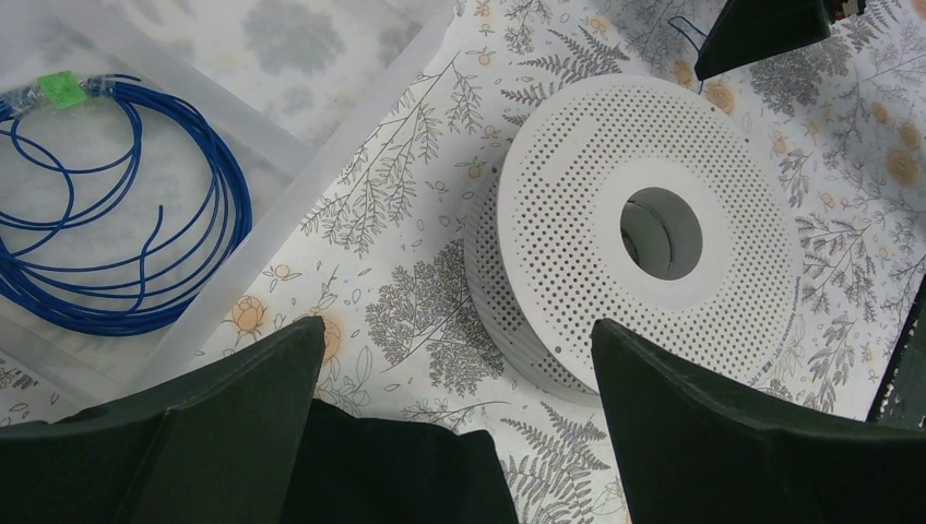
After spinning the image a full circle, would the white perforated plastic spool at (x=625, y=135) lie right or left of centre?
Right.
Shifting the gripper to the camera's right: is that moving closer to the white perforated plastic spool?
Yes.
